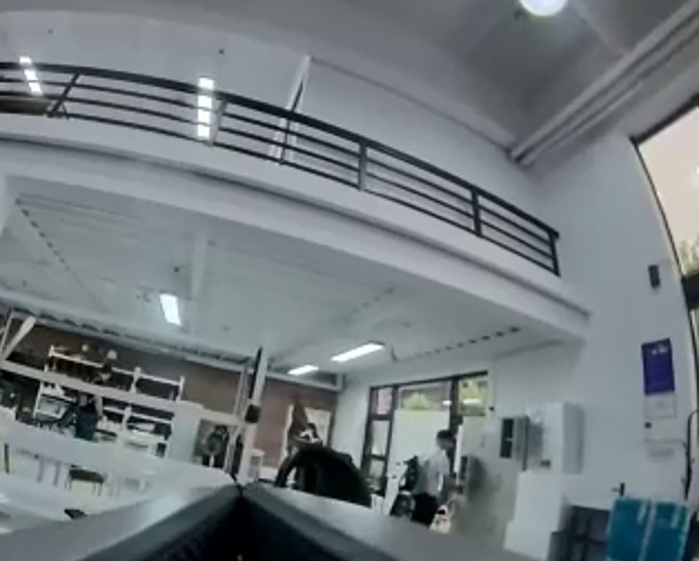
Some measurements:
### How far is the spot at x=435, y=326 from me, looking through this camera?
That's 4476 mm.

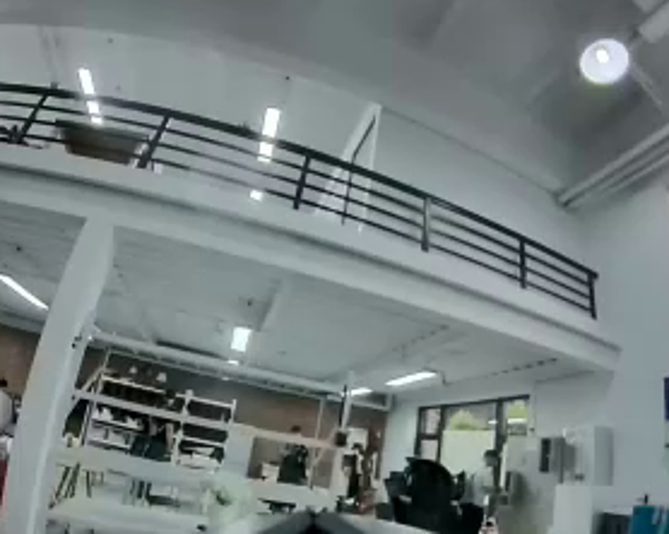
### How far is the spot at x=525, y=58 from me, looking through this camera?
That's 4331 mm.

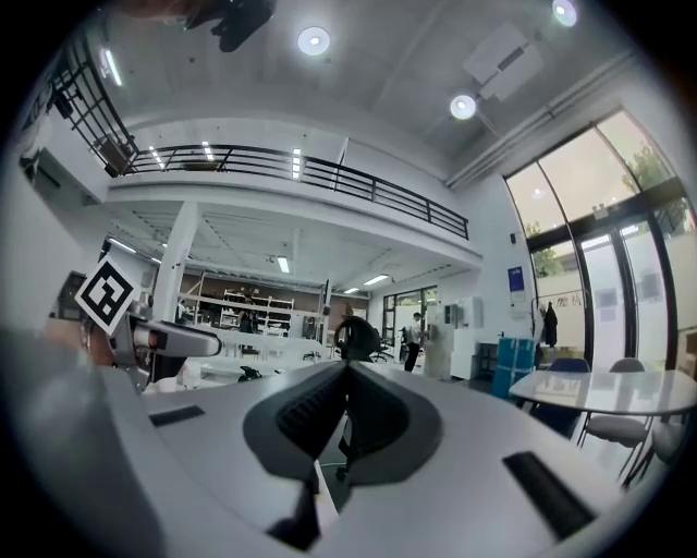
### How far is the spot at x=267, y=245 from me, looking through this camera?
That's 3605 mm.

